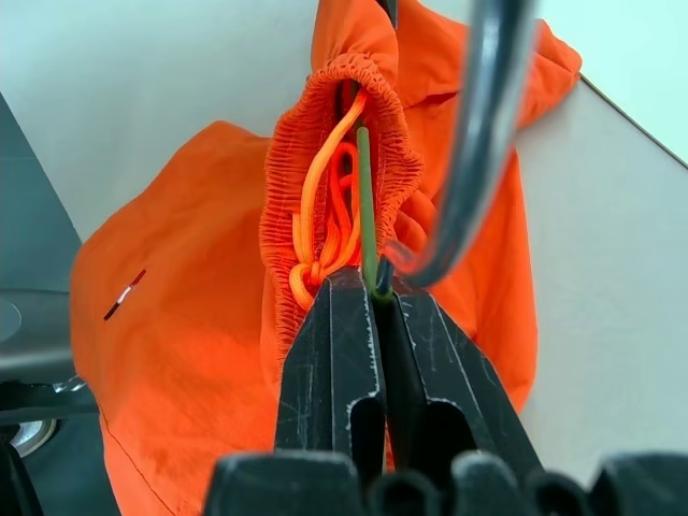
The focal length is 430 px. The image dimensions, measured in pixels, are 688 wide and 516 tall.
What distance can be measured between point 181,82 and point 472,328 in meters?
0.277

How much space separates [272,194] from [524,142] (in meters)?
0.222

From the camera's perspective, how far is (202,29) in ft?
1.133

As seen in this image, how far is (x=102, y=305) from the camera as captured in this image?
236 mm

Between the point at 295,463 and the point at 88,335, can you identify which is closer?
the point at 295,463

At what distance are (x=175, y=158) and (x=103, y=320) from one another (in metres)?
0.113

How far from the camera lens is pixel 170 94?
32.0 cm

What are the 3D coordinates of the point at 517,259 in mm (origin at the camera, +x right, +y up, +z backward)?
(100, -1, -235)

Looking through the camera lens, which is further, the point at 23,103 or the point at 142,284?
the point at 23,103

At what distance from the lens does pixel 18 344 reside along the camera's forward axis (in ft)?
1.237

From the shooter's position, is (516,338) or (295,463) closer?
(295,463)

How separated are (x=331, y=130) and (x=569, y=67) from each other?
9.16 inches

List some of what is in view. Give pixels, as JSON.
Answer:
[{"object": "wire hanger", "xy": [366, 205]}]

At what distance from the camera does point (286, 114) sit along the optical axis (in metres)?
0.124

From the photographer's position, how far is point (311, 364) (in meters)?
0.065

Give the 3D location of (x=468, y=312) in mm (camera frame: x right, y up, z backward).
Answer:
(70, -30, -229)

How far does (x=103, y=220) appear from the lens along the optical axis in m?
0.272

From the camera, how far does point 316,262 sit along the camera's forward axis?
0.386ft
